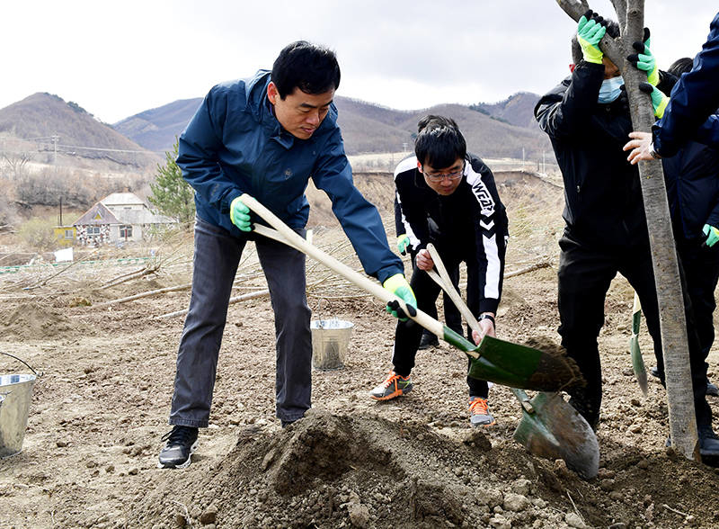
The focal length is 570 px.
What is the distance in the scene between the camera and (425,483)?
1864mm

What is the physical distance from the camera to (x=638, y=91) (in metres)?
2.23

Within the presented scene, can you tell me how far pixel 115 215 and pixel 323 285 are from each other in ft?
139

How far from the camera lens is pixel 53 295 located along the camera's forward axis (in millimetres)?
8219

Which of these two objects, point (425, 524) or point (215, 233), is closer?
point (425, 524)

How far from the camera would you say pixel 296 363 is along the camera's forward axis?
2.69 meters

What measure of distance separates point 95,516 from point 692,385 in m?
2.43

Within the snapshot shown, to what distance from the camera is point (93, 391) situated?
12.8 feet

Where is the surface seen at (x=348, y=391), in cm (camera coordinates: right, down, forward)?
(-8, 88, 390)

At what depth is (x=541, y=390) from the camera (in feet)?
7.76

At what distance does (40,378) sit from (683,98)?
4.32 m

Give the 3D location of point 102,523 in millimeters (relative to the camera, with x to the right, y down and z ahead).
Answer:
(-925, 931, 2039)

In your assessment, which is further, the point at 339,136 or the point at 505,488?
the point at 339,136

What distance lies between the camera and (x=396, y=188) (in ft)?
11.2

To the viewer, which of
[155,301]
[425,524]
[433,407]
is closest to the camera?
[425,524]

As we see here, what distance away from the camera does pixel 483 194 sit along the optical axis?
2990mm

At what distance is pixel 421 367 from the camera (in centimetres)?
445

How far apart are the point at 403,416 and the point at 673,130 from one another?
6.68 feet

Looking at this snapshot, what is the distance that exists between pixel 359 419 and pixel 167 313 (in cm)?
532

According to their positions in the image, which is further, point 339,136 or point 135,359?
point 135,359

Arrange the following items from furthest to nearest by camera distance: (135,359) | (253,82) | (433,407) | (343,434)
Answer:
(135,359), (433,407), (253,82), (343,434)

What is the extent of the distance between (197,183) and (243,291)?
5.59 m

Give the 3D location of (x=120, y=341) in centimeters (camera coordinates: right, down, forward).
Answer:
(-232, 75, 551)
